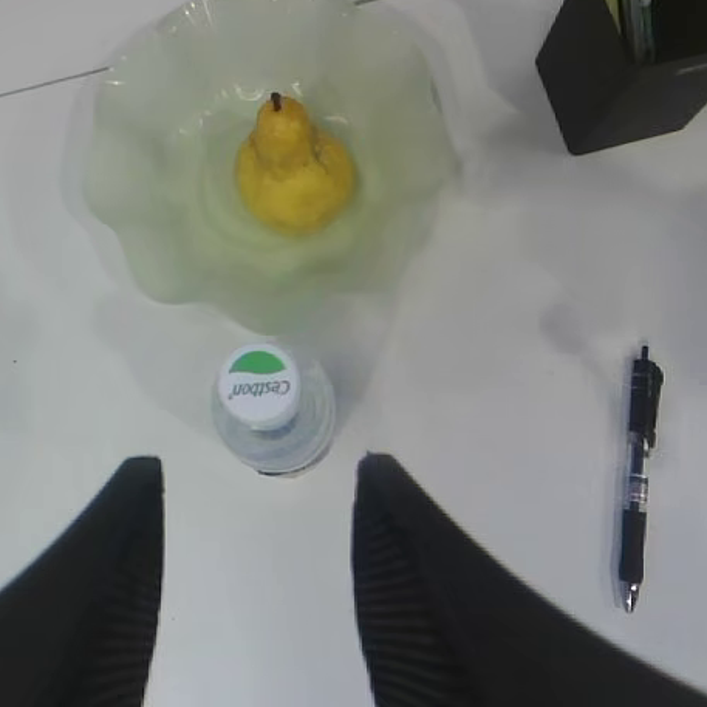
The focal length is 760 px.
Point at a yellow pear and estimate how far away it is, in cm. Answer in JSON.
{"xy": [293, 174], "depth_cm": 43.0}
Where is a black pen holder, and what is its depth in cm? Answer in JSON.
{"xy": [638, 79], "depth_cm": 39.7}
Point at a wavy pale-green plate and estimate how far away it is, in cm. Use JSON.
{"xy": [149, 228], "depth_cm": 46.4}
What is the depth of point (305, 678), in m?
0.42
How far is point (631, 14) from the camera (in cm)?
42.5
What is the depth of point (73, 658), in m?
0.07
